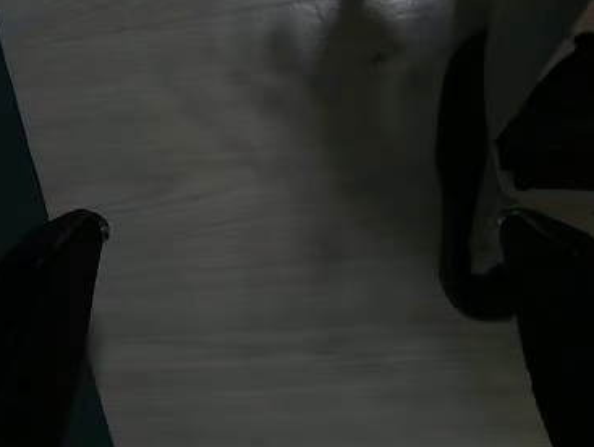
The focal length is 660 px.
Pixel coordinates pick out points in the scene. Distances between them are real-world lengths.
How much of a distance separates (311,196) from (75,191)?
0.668 ft

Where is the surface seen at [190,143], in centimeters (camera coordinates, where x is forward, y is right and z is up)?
(52.4, -8.6, 6.4)

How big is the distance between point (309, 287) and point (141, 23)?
0.825 ft

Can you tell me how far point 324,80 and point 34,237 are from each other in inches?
16.27

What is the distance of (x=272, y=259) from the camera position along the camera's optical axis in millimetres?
552

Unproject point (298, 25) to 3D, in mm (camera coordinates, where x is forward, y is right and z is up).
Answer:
(476, 1, 146)

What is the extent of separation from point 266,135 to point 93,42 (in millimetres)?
156

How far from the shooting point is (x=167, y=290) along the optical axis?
57.9cm

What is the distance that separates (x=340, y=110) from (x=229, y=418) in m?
0.303

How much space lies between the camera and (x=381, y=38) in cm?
47.1

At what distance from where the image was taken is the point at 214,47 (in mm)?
491

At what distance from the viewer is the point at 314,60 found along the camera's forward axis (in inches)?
19.08

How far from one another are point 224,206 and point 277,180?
0.051 metres

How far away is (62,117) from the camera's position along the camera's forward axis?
0.532 meters

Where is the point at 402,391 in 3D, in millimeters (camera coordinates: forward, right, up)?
(572, 87, -139)

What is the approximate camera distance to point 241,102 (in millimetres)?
504

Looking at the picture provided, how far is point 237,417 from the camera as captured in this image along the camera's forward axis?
2.013 ft

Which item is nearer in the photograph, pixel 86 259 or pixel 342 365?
pixel 86 259

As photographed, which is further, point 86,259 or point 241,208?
point 241,208

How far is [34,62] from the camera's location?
0.520 m
